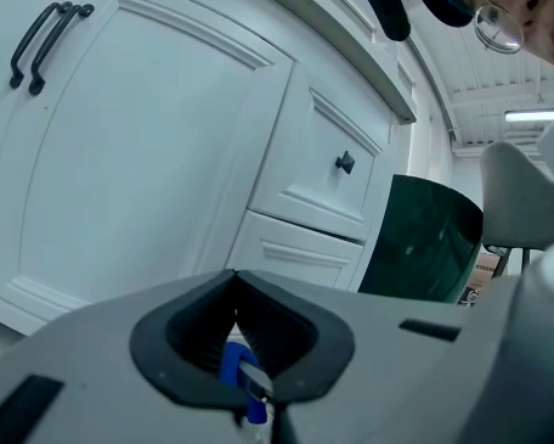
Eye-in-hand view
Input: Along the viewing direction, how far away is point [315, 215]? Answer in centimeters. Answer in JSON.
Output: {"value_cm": 29}
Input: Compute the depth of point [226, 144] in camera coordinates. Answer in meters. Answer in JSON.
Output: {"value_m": 0.19}
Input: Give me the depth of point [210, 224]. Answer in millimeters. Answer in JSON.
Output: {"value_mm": 204}
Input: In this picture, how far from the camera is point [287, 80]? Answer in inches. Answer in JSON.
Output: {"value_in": 8}
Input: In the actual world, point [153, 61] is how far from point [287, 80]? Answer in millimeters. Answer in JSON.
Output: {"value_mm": 177}
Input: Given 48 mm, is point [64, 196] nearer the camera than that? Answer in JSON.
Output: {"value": false}
